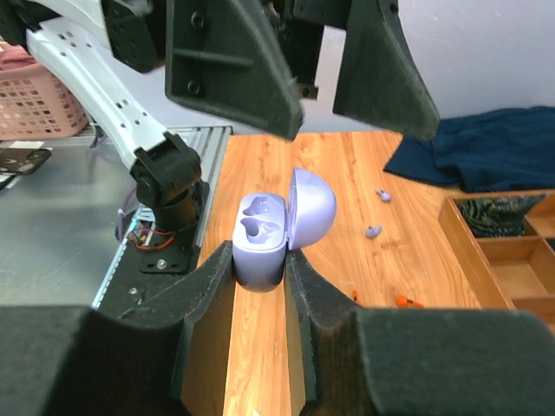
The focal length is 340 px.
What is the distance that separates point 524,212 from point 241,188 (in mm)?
423

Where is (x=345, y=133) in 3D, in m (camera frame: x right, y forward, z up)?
(0.152, 0.726, 0.155)

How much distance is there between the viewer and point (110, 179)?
25.52 inches

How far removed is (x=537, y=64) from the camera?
65.4 centimetres

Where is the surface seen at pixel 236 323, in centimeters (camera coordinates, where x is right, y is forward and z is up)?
(-4.8, 41.7, -14.6)

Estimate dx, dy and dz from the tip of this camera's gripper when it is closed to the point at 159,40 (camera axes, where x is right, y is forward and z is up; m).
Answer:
(-0.085, 0.114, 0.150)

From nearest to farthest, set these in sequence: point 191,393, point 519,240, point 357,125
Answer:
1. point 191,393
2. point 519,240
3. point 357,125

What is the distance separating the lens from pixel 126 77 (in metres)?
0.704

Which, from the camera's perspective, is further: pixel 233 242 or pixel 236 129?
pixel 236 129

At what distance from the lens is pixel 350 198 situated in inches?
22.54

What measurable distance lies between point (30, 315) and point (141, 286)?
465 mm

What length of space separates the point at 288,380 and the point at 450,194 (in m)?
0.405

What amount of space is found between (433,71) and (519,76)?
175mm

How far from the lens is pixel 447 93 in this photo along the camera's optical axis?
27.52 inches

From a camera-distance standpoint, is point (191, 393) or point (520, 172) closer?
point (191, 393)

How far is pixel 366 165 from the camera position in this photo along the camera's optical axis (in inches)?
25.11

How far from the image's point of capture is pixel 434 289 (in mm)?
436

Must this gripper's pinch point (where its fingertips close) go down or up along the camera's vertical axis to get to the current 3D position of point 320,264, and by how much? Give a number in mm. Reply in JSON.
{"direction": "down", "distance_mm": 64}

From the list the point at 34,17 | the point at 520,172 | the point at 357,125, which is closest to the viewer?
the point at 34,17

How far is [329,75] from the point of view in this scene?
677mm

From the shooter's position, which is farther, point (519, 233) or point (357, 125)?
point (357, 125)

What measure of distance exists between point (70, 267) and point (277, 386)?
1.145ft

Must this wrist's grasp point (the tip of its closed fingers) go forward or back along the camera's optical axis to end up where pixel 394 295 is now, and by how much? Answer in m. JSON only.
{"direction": "forward", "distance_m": 0.284}

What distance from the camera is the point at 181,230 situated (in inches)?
20.43

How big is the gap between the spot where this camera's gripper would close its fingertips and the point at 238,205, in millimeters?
431

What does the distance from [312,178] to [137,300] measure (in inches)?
15.53

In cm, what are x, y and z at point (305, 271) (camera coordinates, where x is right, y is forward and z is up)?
(1.0, 10.6, -2.1)
